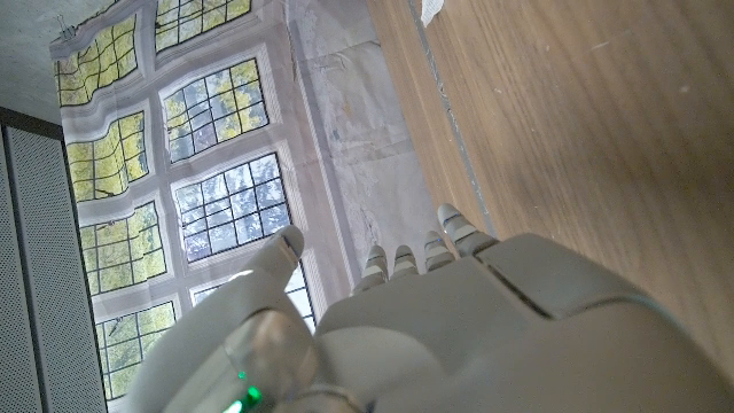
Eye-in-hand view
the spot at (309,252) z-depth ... 21.5 in
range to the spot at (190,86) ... 24.9 in
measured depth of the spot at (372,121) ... 22.6 in
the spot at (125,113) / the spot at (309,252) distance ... 24.2 in
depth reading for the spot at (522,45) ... 5.9 in
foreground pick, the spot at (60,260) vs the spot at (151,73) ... The spot at (151,73)
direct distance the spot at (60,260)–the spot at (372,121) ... 57.4 in
